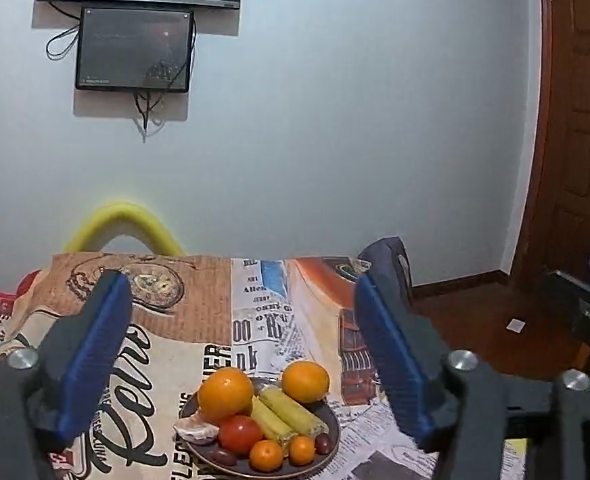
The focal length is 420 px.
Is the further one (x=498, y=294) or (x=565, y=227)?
(x=498, y=294)

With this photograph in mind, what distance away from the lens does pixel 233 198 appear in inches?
61.80

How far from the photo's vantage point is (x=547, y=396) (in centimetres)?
6.8

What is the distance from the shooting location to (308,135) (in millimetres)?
1594

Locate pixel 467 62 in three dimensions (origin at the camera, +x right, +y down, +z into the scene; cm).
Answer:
(86.9, -82.2, 178.4)

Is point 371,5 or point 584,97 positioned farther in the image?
point 584,97

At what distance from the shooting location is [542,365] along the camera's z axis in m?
1.582

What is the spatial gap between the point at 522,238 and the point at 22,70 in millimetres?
2567

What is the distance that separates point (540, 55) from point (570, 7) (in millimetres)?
348

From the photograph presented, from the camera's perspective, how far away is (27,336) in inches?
19.73

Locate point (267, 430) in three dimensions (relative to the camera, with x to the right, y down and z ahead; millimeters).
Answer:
(-26, 224, 452)

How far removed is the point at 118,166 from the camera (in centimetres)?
136.7

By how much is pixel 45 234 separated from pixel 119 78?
0.643m

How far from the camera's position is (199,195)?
1517 mm

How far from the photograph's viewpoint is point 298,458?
1.382 ft

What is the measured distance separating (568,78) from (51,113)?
2.397 meters

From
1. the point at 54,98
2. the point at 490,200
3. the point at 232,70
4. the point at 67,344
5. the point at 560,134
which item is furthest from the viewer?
the point at 490,200

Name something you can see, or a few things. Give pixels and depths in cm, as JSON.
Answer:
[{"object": "tomato", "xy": [241, 434], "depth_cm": 42.8}, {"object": "dark plate", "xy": [329, 452], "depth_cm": 44.3}]
